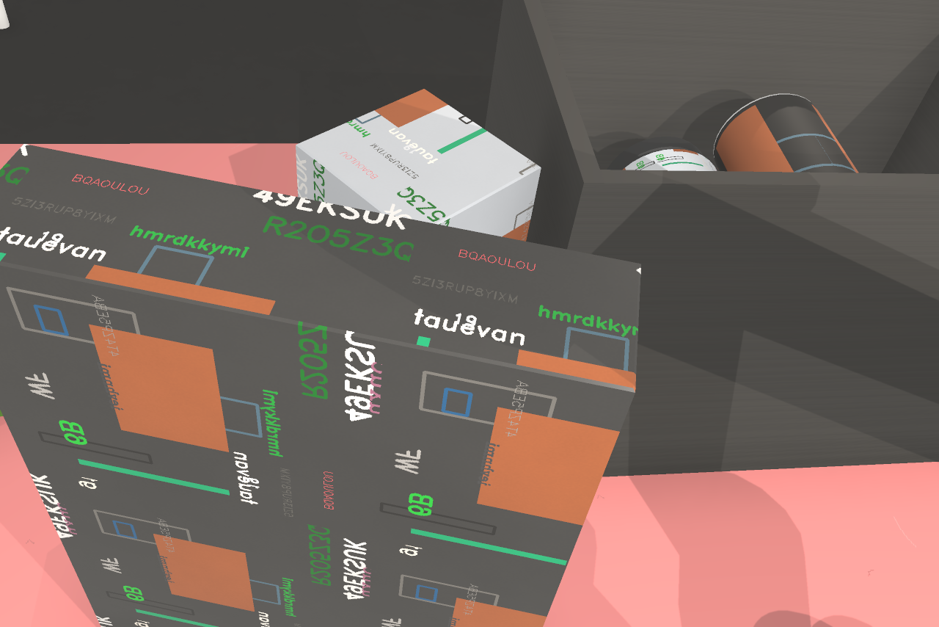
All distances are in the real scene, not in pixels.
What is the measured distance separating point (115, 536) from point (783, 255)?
0.31 metres

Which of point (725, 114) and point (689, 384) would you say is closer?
point (689, 384)

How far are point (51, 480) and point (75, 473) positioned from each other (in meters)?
0.01

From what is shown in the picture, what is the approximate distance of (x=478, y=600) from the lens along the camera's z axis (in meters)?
0.33

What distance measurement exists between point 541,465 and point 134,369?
126 mm

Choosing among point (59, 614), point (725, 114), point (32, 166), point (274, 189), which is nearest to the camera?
point (32, 166)

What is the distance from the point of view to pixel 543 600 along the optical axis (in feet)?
1.06

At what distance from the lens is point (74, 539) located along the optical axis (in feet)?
1.16

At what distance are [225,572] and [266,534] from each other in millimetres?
43

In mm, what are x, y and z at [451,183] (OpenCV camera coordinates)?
(-7, -54, 360)

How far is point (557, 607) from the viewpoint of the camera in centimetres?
46.0

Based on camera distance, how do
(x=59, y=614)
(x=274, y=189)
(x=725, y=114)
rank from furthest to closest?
(x=274, y=189), (x=725, y=114), (x=59, y=614)

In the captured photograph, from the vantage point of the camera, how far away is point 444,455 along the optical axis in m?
0.27

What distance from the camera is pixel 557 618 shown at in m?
0.46

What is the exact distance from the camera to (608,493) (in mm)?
512

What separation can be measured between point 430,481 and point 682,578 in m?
0.26

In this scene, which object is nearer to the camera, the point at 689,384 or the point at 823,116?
the point at 689,384

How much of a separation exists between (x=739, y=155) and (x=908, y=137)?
0.562 ft

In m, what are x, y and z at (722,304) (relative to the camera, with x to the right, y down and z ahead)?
(0.121, -0.004, 0.416)

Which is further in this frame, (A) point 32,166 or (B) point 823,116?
(B) point 823,116

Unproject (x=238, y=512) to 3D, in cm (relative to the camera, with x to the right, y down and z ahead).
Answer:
(-8.3, 7.2, 31.4)

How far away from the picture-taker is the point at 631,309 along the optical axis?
0.828 ft

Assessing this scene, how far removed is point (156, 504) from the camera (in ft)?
1.05
